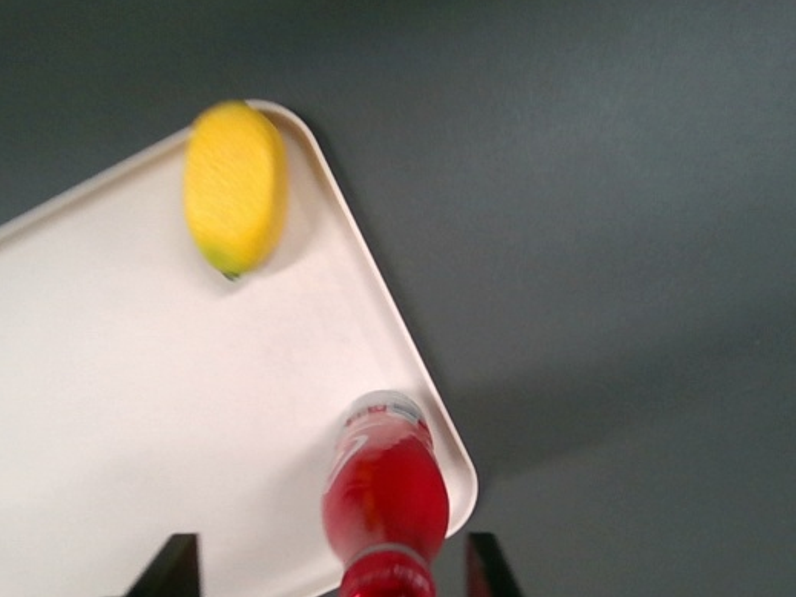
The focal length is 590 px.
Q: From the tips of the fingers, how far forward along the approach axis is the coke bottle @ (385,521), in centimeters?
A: 3.9 centimeters
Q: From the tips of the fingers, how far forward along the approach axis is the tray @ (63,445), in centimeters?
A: 18.8 centimeters
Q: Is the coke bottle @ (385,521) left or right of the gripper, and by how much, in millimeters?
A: 17 millimeters to the right
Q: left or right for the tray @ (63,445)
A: left
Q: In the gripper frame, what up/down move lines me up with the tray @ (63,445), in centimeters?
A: 2.6 centimeters down
